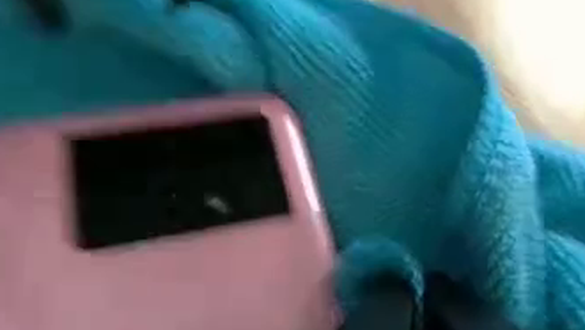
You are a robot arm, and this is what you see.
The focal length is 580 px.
Could you estimate how far point column 491, row 18 is from the camera?
About 7.2 inches.
Could you estimate how far point column 103, row 29 is from the camera?
About 5.4 inches.
Could you estimate how far the cloth @ column 374, row 259 is from the camera?
About 4.1 inches.
